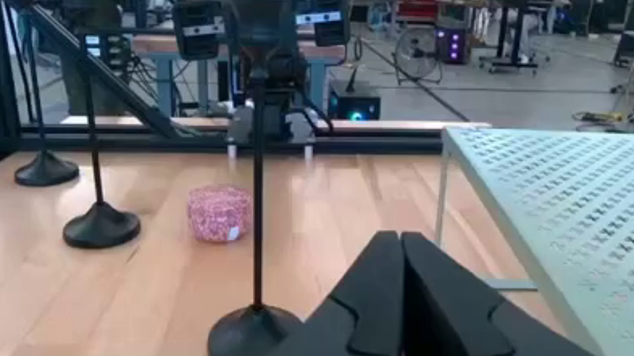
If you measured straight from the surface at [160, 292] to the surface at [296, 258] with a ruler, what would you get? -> 12.0 cm
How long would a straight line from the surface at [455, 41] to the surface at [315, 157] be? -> 514.2 cm
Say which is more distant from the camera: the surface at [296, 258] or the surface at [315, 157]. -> the surface at [315, 157]
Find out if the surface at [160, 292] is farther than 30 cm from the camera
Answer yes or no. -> yes
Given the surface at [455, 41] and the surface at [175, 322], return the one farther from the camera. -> the surface at [455, 41]
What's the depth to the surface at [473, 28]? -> 554.9 cm
